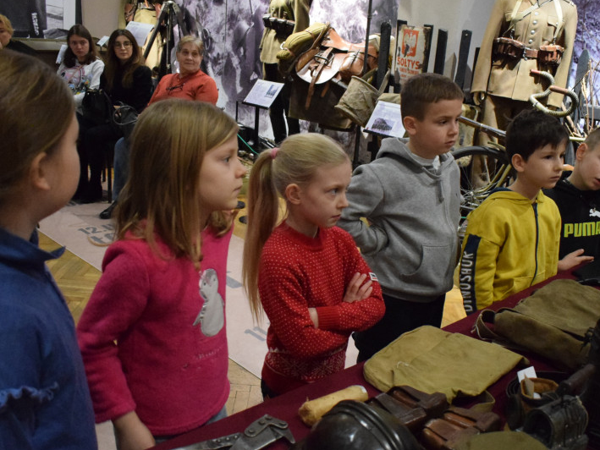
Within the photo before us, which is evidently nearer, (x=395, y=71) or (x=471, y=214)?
(x=471, y=214)

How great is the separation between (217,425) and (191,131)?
0.66m

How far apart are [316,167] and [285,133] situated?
5.83 meters

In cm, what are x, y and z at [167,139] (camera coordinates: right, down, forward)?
(-30, -19, 135)

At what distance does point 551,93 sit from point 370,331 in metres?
3.65

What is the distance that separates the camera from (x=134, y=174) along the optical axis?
55.4 inches

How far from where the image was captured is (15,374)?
86cm

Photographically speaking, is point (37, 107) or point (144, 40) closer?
point (37, 107)

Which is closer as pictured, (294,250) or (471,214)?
(294,250)

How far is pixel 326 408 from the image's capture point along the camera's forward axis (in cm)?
122

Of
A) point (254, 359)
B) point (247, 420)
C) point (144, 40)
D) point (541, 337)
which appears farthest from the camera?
point (144, 40)

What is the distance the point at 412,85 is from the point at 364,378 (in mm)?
1265

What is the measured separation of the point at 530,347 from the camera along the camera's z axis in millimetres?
1592

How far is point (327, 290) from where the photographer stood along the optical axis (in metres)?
1.73

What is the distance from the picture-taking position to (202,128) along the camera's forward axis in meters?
1.36

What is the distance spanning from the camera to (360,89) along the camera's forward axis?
14.8 feet

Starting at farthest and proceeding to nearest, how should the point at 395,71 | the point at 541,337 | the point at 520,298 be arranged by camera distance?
the point at 395,71
the point at 520,298
the point at 541,337

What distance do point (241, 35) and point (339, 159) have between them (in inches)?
289

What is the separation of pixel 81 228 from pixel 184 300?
4.30m

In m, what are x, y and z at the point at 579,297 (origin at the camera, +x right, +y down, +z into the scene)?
(0.91, 0.24, 1.83)

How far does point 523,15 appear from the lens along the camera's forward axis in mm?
5066

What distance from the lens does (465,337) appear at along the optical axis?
1.58m

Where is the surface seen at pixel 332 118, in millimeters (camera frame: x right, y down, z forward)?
(320, -1041, 5696)
